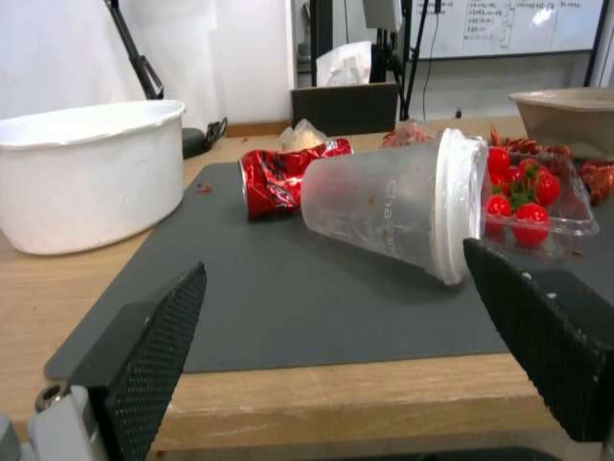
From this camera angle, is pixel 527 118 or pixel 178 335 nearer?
pixel 178 335

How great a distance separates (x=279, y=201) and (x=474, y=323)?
7.88 inches

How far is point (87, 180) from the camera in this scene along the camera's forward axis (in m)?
0.286

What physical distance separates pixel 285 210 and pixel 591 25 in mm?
3151

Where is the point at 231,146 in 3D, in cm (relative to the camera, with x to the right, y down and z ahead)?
(-15.1, -13.3, 63.5)

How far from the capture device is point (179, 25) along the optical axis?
2.226 ft

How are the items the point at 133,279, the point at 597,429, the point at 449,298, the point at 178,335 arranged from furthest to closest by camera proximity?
the point at 133,279
the point at 449,298
the point at 178,335
the point at 597,429

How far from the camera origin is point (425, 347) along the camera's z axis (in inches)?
7.26

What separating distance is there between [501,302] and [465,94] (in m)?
2.937

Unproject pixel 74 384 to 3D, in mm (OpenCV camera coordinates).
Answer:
(-50, 25, 66)

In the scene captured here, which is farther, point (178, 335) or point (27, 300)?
point (27, 300)

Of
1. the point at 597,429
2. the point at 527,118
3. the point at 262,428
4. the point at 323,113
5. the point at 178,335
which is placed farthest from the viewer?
the point at 323,113

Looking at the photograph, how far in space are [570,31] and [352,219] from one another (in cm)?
306.7

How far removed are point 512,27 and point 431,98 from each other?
64.7cm

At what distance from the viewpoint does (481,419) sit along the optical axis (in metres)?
0.156

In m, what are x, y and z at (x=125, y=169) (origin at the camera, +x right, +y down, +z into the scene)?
(-0.178, -0.047, 0.305)

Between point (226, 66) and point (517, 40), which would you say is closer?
point (226, 66)

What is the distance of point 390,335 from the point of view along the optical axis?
19.4 centimetres

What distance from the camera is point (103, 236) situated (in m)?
0.316

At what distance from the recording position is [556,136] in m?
0.454

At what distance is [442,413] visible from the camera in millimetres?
156

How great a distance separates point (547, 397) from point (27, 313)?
0.331 m

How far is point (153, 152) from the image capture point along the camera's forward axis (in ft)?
1.067
